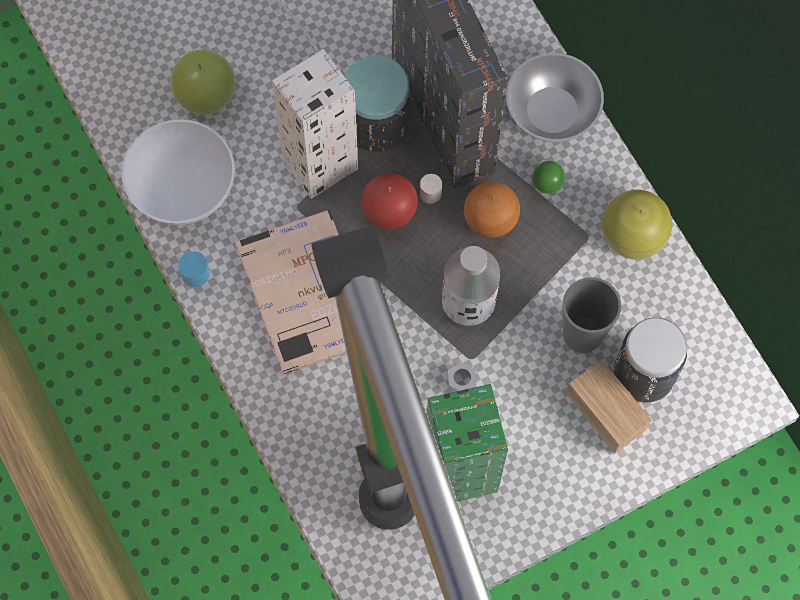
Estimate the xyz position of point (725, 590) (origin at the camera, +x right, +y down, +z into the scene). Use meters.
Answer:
(0.510, 0.455, 2.845)

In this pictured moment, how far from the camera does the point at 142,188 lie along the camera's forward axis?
7.171 feet

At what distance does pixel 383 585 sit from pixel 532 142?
57.4 centimetres

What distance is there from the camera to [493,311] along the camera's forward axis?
2.141m

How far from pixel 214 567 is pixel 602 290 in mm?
1036

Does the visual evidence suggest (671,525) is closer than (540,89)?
No

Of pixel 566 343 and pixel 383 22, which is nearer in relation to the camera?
pixel 566 343

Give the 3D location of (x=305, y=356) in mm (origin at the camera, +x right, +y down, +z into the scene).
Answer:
(-110, 66, 2121)

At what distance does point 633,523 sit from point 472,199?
92.1 cm

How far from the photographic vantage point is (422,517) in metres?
1.610

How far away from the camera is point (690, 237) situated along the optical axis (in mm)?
2914

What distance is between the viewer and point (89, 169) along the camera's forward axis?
3.078m

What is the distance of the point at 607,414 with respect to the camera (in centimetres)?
206.7

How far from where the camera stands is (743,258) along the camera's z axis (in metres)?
2.739

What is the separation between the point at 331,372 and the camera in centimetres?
212.6

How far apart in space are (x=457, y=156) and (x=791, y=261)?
2.218ft

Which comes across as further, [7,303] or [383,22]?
[7,303]

